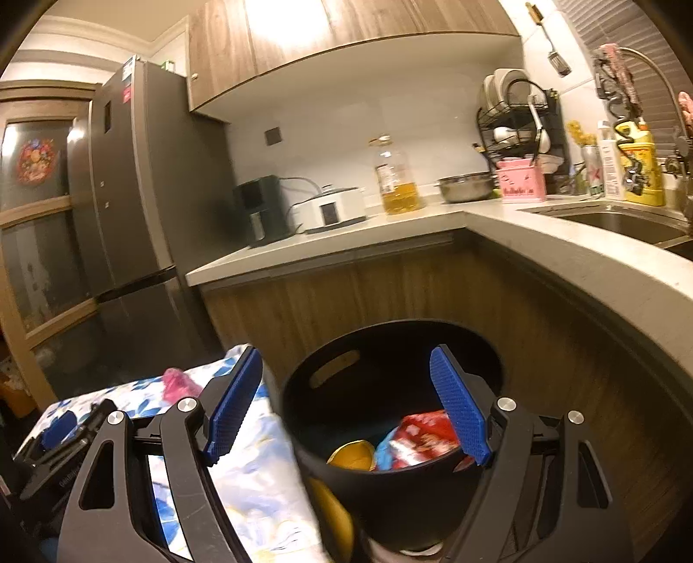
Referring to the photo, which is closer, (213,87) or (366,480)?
(366,480)

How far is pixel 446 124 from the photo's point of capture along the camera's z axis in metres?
1.078

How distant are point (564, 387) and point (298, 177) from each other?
1.323 meters

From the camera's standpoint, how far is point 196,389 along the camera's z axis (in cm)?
32.0

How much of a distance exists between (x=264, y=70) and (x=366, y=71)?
495 mm

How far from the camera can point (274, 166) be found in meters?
1.265

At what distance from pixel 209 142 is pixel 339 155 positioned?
0.665 meters

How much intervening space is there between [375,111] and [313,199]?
0.600 m

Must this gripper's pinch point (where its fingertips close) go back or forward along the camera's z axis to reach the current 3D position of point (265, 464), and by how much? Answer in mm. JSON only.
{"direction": "forward", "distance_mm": 103}

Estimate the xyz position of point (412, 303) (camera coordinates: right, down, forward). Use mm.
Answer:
(206, 62, 804)

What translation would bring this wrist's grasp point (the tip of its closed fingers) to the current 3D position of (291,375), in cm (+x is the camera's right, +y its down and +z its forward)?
(-5.9, 6.4, 14.8)

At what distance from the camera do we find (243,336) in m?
0.948

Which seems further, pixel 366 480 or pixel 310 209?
pixel 310 209

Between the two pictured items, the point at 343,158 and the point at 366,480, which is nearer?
the point at 366,480

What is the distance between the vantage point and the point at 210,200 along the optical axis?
108.0 centimetres

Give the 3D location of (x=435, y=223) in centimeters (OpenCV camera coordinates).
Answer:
(25.1, -16.7, 70.2)

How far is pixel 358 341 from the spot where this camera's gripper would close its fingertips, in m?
0.221

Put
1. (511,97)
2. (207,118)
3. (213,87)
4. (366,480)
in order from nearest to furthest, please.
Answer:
(366,480) → (511,97) → (213,87) → (207,118)

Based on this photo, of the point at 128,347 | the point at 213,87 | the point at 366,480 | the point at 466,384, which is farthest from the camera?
the point at 128,347

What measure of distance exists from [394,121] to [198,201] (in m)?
0.983

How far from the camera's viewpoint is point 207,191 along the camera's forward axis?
1061 mm

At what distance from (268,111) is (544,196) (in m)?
1.327

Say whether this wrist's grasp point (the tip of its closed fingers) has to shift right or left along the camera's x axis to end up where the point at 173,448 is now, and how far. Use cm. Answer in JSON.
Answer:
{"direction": "left", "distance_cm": 4.9}

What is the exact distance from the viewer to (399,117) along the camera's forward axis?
1.104m

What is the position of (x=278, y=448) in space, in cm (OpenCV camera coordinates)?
(-7.7, 19.2, 26.1)

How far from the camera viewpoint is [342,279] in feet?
2.674

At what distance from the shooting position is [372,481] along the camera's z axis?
0.142m
